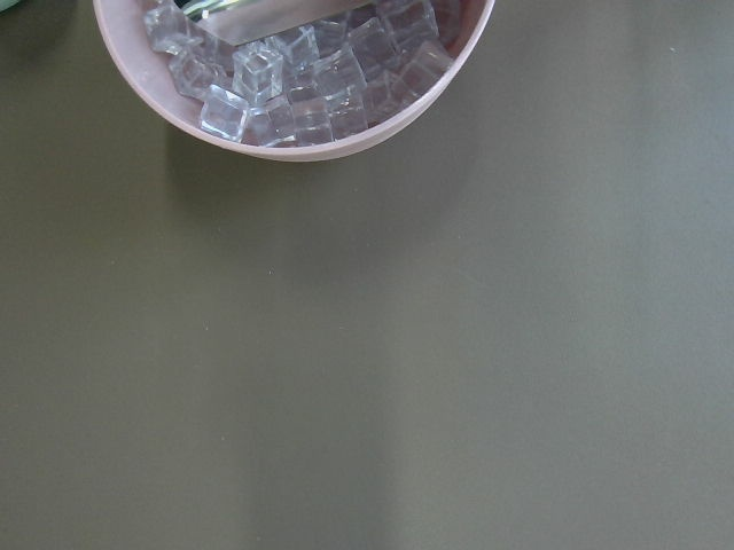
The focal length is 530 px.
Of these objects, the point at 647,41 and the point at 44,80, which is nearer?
the point at 647,41

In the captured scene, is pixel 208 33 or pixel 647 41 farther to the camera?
pixel 647 41

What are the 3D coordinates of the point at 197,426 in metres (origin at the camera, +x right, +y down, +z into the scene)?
(-0.107, 0.097, 0.333)

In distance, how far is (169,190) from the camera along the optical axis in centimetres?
34.6

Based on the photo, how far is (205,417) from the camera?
0.333 metres

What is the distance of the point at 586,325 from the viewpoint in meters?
0.320

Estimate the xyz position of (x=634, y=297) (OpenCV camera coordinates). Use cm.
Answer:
(16.0, 1.4, 31.9)

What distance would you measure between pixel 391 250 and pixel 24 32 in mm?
294

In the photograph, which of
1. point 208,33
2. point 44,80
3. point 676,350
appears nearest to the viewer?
point 208,33

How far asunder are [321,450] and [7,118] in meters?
0.306

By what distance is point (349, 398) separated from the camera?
327mm

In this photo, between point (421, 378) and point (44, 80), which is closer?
point (421, 378)

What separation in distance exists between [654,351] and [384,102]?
21.5cm

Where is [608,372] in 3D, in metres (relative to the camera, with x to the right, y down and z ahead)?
(0.143, 0.060, 0.317)

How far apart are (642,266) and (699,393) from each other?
81 millimetres

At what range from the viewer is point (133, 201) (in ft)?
1.139

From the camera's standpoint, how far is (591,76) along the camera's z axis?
0.330 meters

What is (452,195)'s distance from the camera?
331mm

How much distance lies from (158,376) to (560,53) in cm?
32.6

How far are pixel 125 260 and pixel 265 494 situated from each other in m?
0.174

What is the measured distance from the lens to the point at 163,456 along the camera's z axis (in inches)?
13.14

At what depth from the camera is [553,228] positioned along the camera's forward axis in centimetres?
32.5

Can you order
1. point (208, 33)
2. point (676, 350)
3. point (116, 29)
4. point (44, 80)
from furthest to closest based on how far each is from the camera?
point (44, 80) > point (676, 350) > point (208, 33) > point (116, 29)
